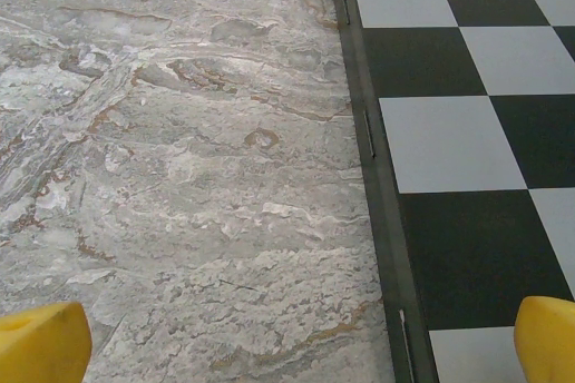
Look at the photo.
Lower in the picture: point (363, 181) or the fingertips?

the fingertips

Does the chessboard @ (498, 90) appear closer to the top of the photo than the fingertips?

yes

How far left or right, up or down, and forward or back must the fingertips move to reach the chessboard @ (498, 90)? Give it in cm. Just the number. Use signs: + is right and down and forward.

(7.2, -2.7, 8.3)

